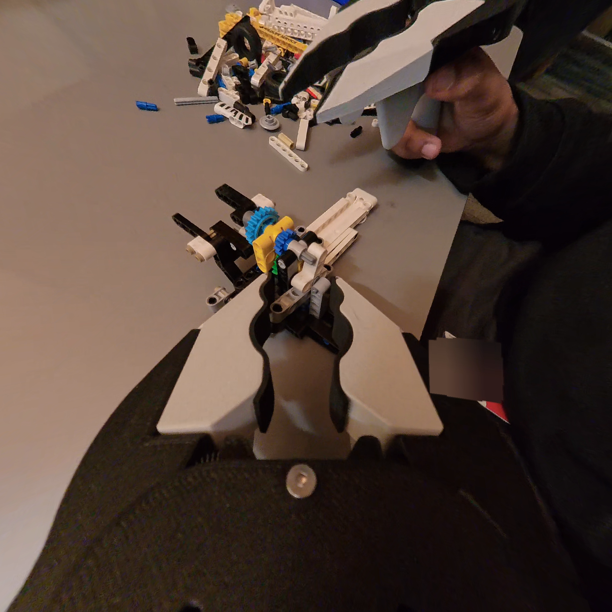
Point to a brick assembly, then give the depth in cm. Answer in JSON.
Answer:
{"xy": [265, 238], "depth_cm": 12.7}

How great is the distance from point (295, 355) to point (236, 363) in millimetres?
86

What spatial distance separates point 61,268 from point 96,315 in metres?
0.042

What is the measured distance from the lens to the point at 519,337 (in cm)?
23.3

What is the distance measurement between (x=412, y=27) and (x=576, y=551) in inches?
14.04

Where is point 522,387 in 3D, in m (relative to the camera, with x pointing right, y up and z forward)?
(0.181, -0.068, 0.214)

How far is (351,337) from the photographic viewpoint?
0.094 m

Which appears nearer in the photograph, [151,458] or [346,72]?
[151,458]

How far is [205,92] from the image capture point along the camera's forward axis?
24.1 cm

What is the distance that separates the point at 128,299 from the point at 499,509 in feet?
0.628

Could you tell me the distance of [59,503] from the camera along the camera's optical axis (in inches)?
4.71

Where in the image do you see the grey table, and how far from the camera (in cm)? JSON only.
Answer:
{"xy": [82, 199], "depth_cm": 18.4}

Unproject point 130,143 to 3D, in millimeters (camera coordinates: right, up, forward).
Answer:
(-144, 134, 212)

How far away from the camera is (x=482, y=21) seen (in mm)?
127

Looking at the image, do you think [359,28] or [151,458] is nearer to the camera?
[151,458]

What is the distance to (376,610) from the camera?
37mm

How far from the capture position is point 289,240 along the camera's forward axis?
127 millimetres

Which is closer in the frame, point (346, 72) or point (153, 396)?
point (153, 396)

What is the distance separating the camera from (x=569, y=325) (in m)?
0.203
